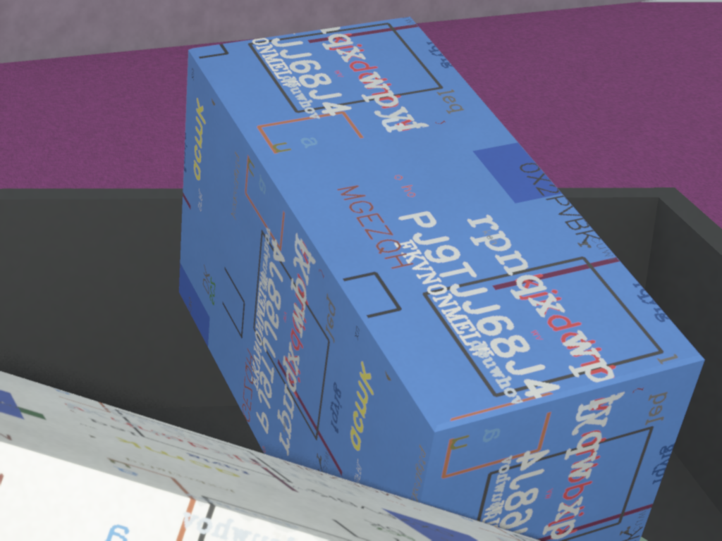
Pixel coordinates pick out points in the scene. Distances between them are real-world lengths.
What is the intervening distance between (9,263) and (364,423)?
0.655 ft

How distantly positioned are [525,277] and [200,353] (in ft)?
0.669

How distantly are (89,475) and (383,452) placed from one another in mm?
134

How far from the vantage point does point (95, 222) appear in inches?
17.72

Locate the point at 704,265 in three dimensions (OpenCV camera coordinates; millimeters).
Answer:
(104, -2, 449)

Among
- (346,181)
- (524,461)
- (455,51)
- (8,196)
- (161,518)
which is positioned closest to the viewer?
(161,518)

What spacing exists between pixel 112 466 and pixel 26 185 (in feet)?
9.777

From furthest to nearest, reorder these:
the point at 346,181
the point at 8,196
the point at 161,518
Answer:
1. the point at 8,196
2. the point at 346,181
3. the point at 161,518

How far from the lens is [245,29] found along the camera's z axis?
432.6 cm

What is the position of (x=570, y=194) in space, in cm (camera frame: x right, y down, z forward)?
(6.8, -2.5, 47.9)

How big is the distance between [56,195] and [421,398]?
21.8 cm

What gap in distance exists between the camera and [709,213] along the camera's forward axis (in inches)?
124.72

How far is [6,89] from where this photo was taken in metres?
3.696

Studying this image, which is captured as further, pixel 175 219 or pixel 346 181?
pixel 175 219

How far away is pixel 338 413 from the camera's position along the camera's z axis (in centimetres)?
29.7

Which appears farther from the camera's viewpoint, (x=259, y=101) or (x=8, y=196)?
(x=8, y=196)

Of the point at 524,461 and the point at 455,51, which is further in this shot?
the point at 455,51

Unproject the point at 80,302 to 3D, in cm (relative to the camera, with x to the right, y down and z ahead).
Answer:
(-8.7, 1.0, 45.9)

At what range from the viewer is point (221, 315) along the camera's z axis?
358 mm

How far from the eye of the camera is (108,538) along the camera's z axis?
0.150 meters

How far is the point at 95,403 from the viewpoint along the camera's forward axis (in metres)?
0.224

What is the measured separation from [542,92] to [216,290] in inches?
146.26

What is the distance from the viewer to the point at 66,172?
314.9 centimetres
